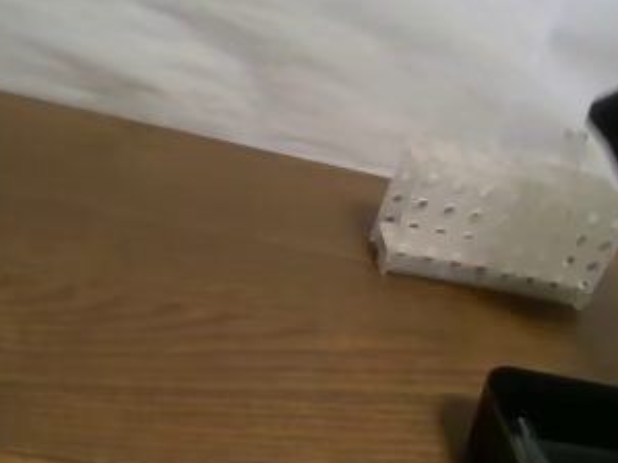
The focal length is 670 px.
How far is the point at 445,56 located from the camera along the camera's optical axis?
0.61m

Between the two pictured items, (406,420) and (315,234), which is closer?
(406,420)

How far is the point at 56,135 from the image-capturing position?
1.830ft

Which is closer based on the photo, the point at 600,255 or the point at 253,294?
the point at 253,294

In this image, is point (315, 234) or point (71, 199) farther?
point (315, 234)

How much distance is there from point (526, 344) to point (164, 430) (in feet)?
0.91

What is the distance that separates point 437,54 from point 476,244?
0.20m

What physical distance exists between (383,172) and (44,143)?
31.7 cm

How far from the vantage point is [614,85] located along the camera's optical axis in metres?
0.64

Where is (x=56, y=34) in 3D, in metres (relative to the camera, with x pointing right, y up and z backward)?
(-0.218, 0.171, -0.577)

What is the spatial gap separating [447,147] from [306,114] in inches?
6.77

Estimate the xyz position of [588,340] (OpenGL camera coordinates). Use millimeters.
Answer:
(214, -83, -514)

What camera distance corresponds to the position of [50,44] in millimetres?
582

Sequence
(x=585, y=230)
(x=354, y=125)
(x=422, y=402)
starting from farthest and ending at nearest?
1. (x=354, y=125)
2. (x=585, y=230)
3. (x=422, y=402)

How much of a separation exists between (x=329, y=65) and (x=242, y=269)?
240mm

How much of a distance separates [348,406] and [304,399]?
0.99 inches

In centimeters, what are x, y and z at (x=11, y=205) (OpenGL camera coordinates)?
(-20.3, 1.8, -45.3)

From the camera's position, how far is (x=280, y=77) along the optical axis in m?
0.61

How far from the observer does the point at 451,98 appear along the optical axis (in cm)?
63.6

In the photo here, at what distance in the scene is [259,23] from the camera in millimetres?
587

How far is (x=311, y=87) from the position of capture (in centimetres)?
62.1

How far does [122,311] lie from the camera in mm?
392

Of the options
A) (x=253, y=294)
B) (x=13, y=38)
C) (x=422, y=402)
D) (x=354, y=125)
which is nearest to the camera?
(x=422, y=402)
